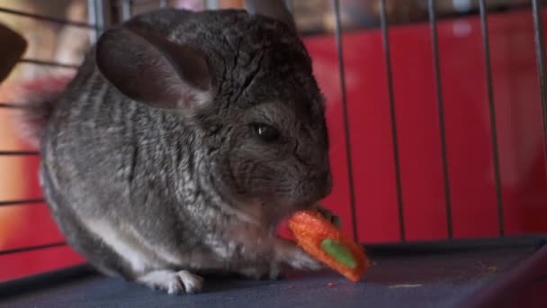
- How much jaw opening does the orange carrot piece near (327,234) require?
- The orange carrot piece near (327,234): about 1.6 cm.
